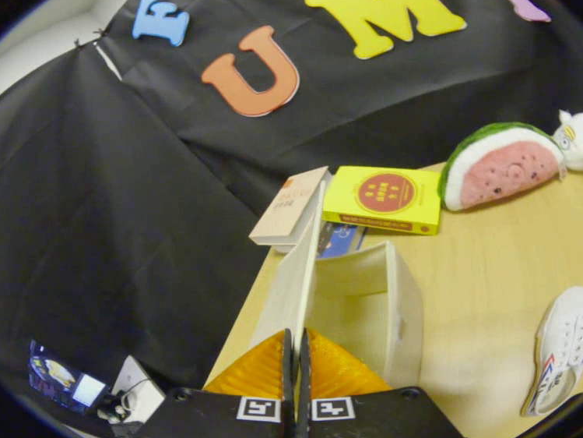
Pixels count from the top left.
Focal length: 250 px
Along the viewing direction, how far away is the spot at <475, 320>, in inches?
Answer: 11.1 in
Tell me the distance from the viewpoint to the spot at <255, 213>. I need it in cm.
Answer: 116.6 cm
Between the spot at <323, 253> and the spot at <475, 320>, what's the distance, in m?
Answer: 0.383 m
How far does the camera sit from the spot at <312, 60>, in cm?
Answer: 60.1 cm
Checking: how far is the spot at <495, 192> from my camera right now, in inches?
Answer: 14.7 in
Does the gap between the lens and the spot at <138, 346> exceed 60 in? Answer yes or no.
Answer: no
